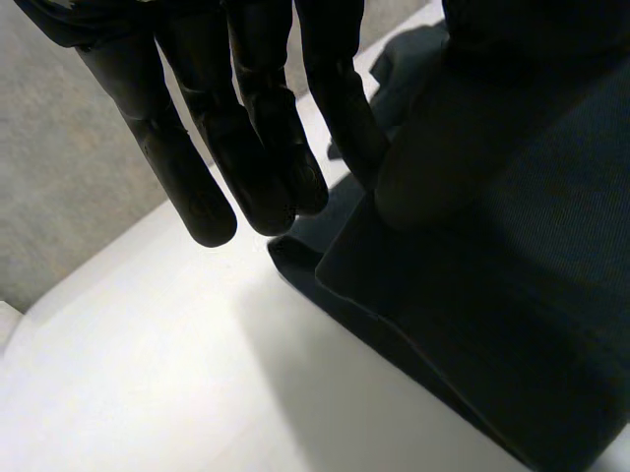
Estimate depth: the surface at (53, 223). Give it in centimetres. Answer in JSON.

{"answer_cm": 60}

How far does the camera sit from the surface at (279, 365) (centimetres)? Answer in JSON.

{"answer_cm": 25}

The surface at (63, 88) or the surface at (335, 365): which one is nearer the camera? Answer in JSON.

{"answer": "surface at (335, 365)"}

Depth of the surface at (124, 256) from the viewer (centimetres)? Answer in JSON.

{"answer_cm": 56}

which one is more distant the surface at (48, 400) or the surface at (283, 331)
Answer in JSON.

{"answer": "surface at (48, 400)"}

